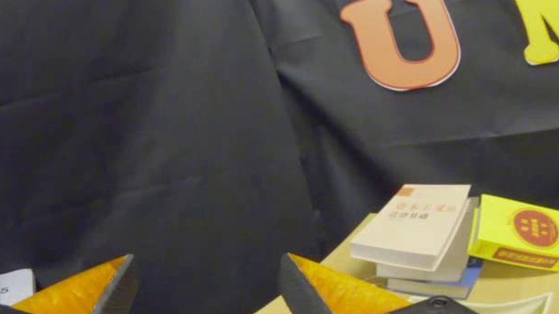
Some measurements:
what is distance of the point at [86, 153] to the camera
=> Around 610 mm.
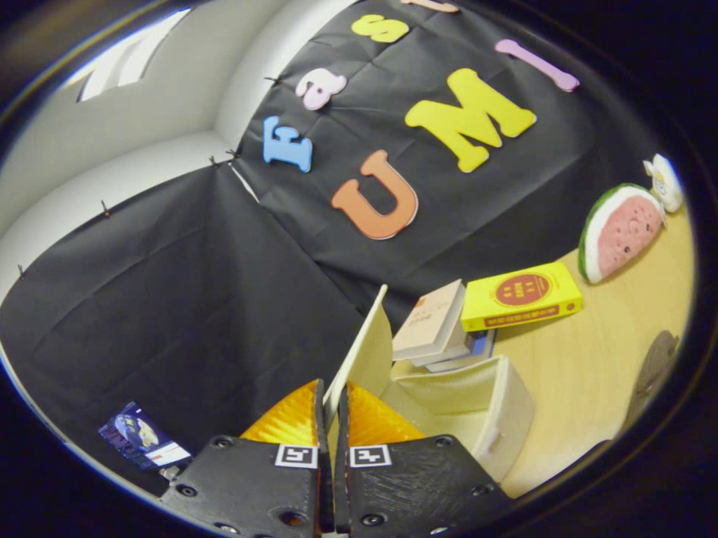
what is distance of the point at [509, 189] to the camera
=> Around 599 mm.
